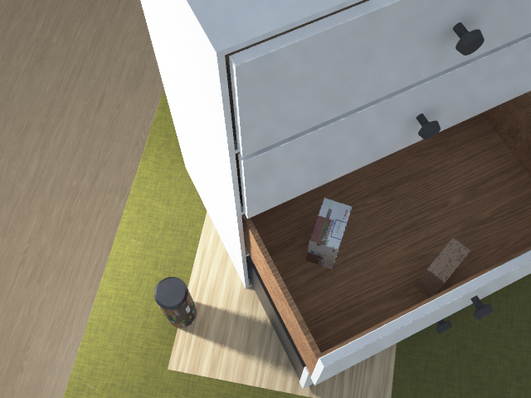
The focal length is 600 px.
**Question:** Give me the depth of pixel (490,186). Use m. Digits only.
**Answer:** 0.968

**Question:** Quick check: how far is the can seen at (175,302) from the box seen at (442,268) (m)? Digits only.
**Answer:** 0.402

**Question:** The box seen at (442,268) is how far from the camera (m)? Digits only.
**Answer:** 0.826

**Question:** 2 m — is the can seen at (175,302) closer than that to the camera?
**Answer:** yes

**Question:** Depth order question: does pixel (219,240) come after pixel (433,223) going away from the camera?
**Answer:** yes

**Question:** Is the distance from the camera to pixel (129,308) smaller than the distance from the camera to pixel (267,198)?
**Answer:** no

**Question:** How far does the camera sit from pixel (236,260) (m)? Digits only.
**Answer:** 1.028

